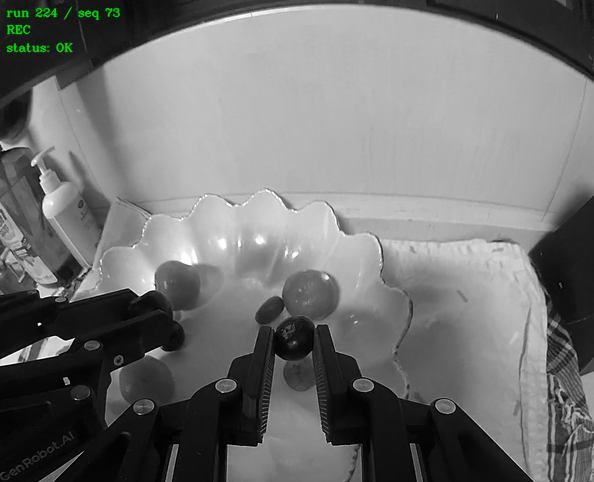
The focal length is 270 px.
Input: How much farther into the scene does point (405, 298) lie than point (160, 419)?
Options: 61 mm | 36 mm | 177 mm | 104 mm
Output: 104 mm
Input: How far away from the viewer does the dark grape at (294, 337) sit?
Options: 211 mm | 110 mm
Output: 110 mm
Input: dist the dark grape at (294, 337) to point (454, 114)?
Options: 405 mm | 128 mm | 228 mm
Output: 228 mm
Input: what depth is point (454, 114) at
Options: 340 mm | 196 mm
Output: 196 mm
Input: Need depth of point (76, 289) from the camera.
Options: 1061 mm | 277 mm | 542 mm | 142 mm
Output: 277 mm
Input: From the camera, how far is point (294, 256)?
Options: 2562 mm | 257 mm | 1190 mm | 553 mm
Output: 257 mm
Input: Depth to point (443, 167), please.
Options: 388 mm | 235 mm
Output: 235 mm
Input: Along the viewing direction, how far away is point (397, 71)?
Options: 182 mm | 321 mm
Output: 182 mm
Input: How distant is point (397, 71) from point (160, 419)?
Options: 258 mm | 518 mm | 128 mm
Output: 258 mm
